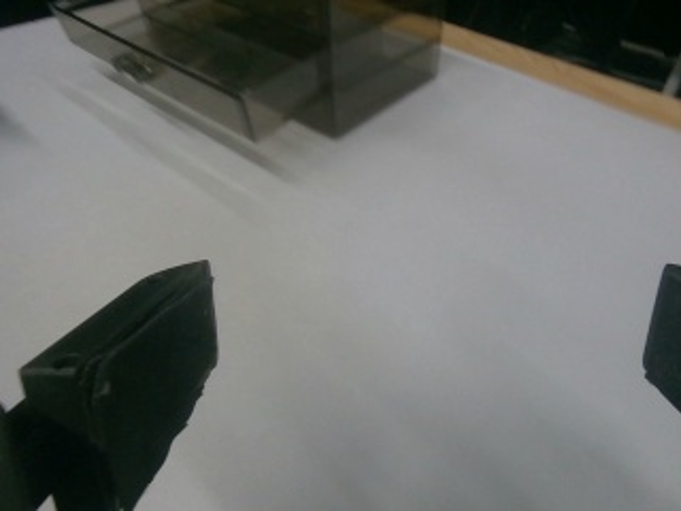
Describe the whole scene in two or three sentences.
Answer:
A smoky, see-through box with its drawer pulled open sits on a white surface. Two dark gripper fingers reach in from the left and right edges. A strip of light wood runs along the far edge, with a dark background beyond it.
Give an estimate of the distance between the spot at pixel (x=426, y=160) and the spot at pixel (x=111, y=58). Give it in cm.
Answer:
24.7
Not the pixel distance, the real one: how far is the spot at pixel (x=409, y=333) from the drawer box near (x=275, y=52)? Give it in cm.
Answer:
22.5
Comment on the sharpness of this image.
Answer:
The image is somewhat blurry and grainy.
Is the spot at pixel (x=426, y=160) in front of the spot at pixel (x=409, y=333), as seen from the camera? Answer yes or no.
Answer:
no
The spot at pixel (x=264, y=73) is how far from the camera? Give it in cm.
Answer:
34.8
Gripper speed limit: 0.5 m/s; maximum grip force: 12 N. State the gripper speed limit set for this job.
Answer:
0.5 m/s
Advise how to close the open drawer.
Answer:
Push its front gently straight in.
